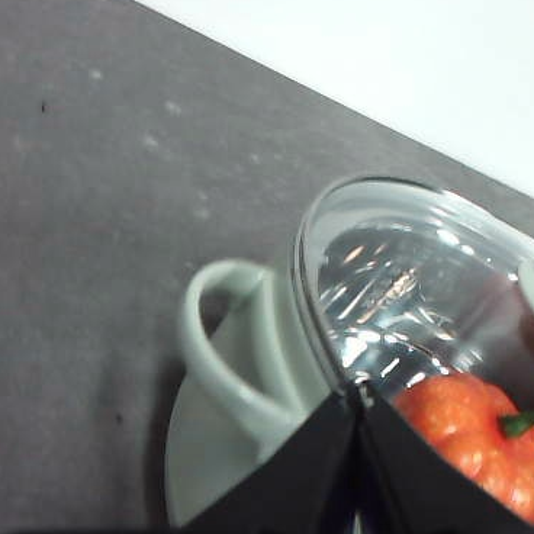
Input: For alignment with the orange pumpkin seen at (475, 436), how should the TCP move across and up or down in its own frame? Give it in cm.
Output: Move the gripper 5.2 centimetres right and 9.5 centimetres down.
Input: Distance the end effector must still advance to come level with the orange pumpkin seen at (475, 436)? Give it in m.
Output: 0.125 metres from the fingertips.
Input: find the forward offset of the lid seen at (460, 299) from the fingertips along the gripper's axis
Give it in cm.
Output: Around 23.7 centimetres forward.
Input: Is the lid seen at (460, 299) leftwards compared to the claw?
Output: No
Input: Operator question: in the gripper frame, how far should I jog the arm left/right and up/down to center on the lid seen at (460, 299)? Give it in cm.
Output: The in-plane displacement from the gripper axis to the lid seen at (460, 299) amounts to 6.2 centimetres right and 7.9 centimetres down.
